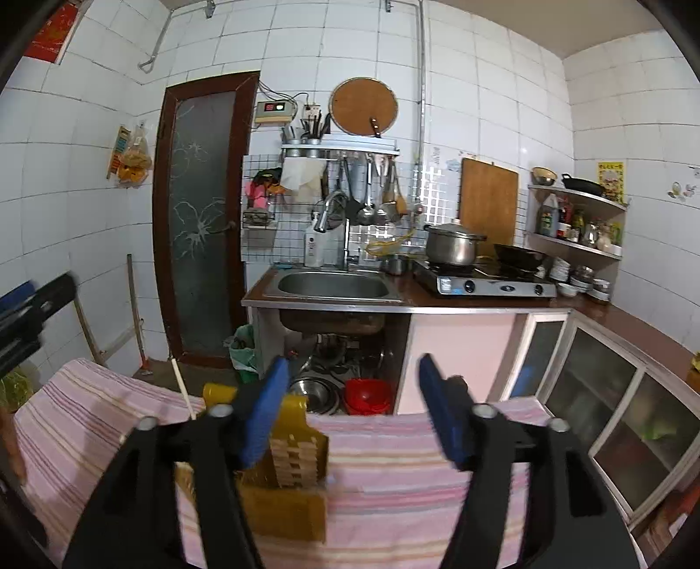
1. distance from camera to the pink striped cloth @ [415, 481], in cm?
28.8
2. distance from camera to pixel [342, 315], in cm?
103.1
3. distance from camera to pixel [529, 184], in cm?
142.7
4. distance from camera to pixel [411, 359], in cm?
105.3
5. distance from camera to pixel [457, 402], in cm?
8.3
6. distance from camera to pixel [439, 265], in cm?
119.8
